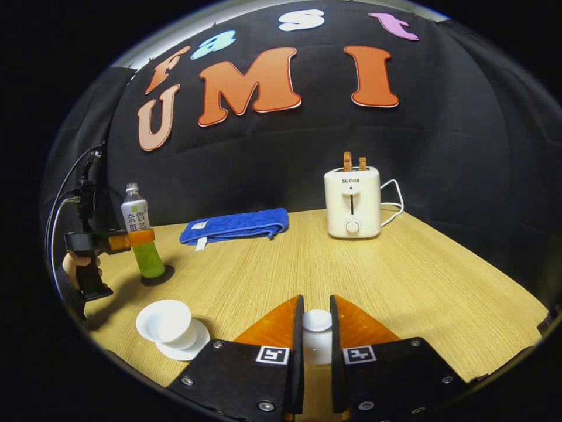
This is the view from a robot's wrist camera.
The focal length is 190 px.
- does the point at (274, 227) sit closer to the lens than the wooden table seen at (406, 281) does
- no
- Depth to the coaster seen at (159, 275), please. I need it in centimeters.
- Close to 34.1 centimeters.
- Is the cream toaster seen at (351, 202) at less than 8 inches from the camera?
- no
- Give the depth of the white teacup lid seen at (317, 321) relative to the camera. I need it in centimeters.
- About 11.0 centimeters from the camera.
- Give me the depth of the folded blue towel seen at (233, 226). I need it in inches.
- Depth: 23.0 inches.
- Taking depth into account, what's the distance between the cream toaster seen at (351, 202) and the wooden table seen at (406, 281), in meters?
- It comes to 0.223 meters.
